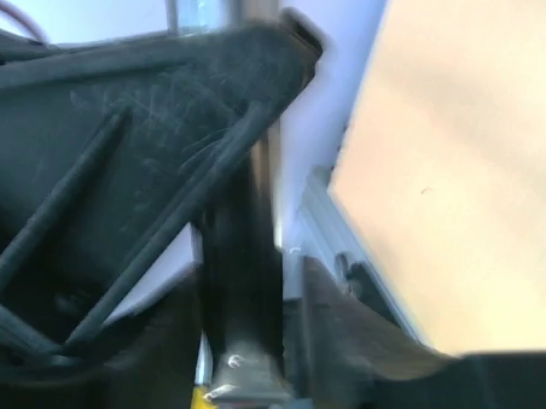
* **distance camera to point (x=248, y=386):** 127 mm
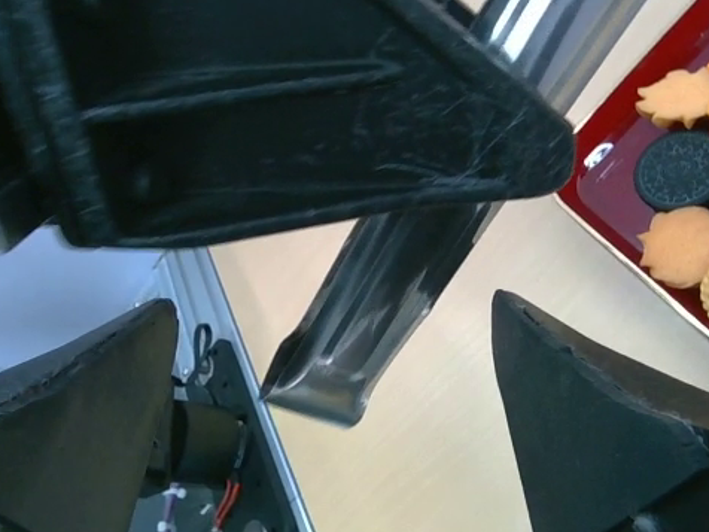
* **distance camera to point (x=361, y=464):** 407 mm
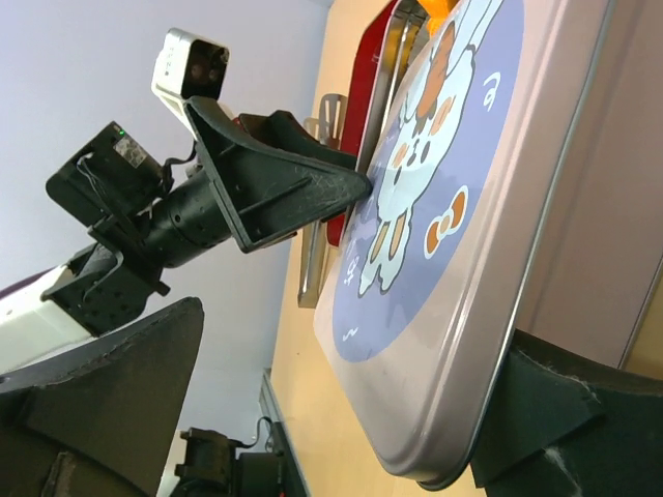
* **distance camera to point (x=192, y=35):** 280 mm
